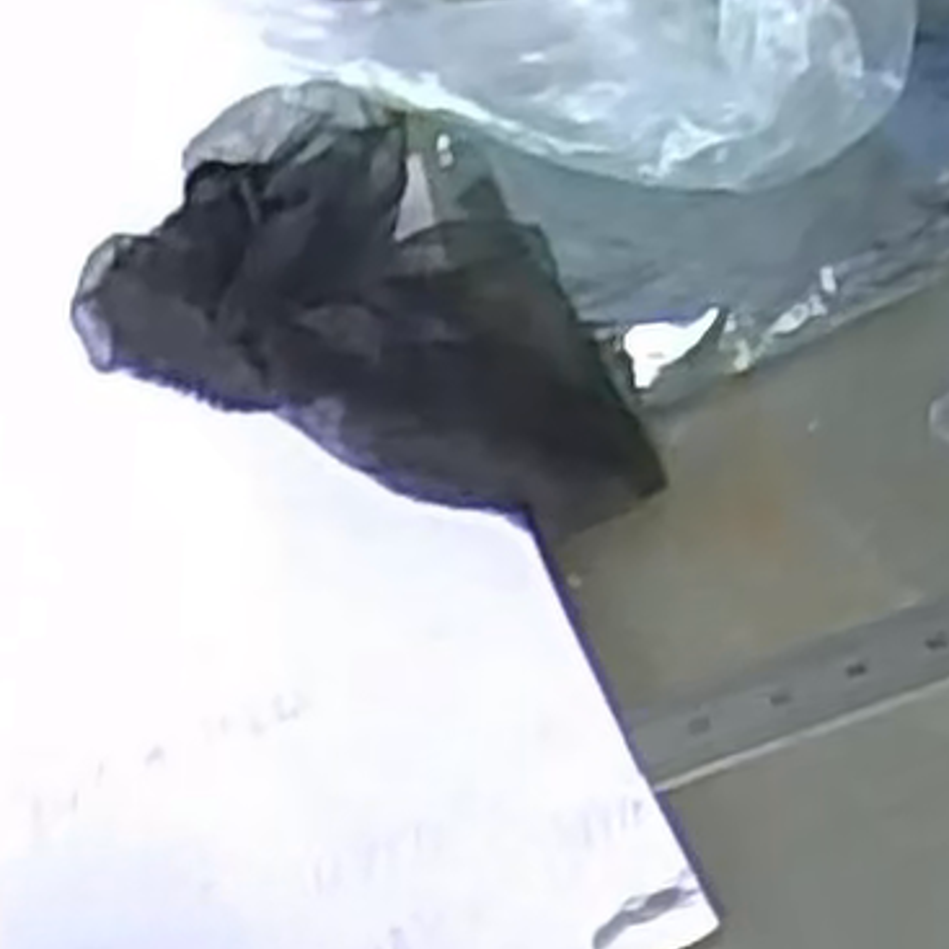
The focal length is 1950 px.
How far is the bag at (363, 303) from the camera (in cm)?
65.1
